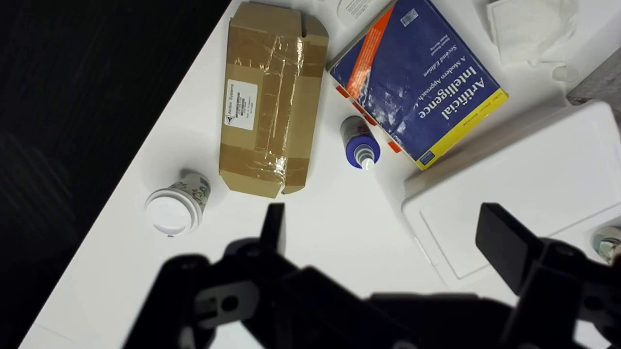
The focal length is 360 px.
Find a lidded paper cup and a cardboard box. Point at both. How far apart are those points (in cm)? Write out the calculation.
Lidded paper cup: pixel (180, 203), depth ≈ 55.9 cm
Cardboard box: pixel (274, 111), depth ≈ 57.2 cm
Offset across the image ≈ 20.7 cm
Depth offset = 57.2 − 55.9 = 1.3 cm
Distance = √(offset across the image² + depth offset²) = √(20.7² + 1.3²) = 20.7 cm
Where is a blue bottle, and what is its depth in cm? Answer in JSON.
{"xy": [358, 141], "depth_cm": 50.8}
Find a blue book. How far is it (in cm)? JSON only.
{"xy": [419, 78], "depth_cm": 57.9}
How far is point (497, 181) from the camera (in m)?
0.564
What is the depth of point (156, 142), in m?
0.656
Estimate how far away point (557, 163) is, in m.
0.549
